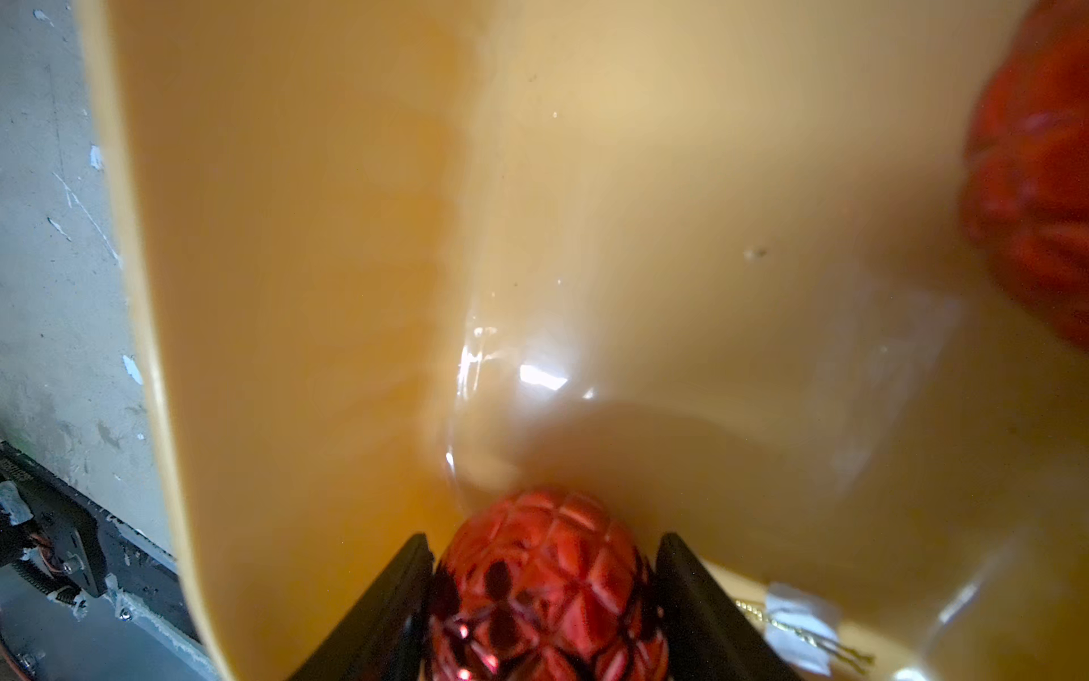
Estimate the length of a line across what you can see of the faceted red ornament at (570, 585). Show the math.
Physical size ≈ 4.4 cm
Endpoints: (433, 585), (649, 585)
Apparent size = 649 - 433 = 216 px
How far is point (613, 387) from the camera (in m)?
0.098
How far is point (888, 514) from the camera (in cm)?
8.1
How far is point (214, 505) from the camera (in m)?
0.069
